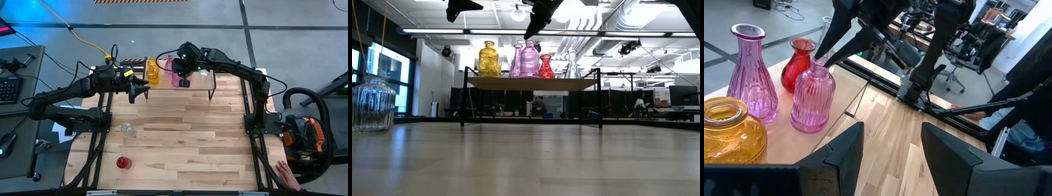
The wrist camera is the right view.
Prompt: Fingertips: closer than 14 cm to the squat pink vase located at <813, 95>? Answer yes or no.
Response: No.

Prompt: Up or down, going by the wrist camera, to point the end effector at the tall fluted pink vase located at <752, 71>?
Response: Up, as the camera sees it.

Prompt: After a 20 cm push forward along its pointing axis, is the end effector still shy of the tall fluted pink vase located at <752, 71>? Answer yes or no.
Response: No.

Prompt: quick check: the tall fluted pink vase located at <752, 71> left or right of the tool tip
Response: That's left.

